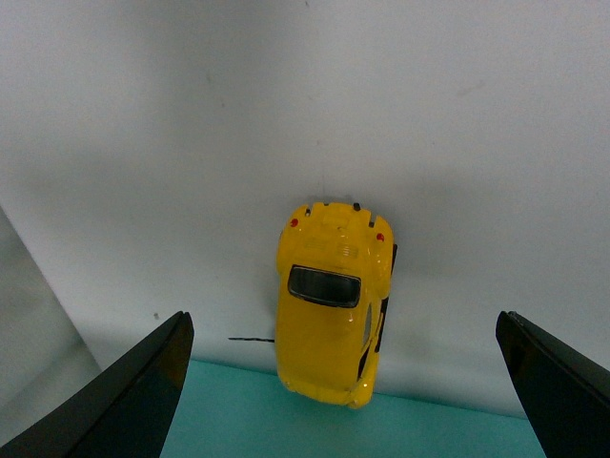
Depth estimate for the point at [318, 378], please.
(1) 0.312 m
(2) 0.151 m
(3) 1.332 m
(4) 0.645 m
2
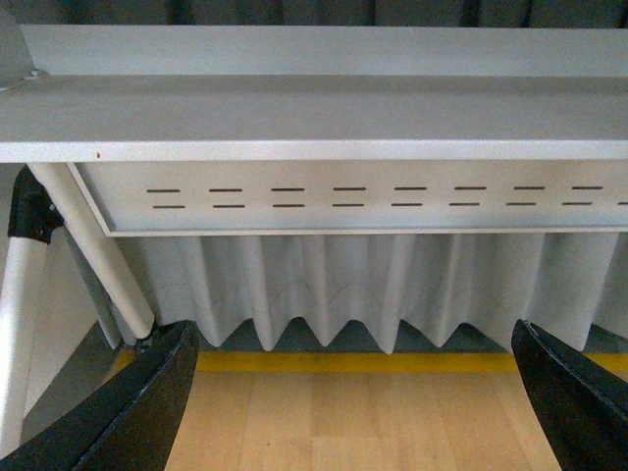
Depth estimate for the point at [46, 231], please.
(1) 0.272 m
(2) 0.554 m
2
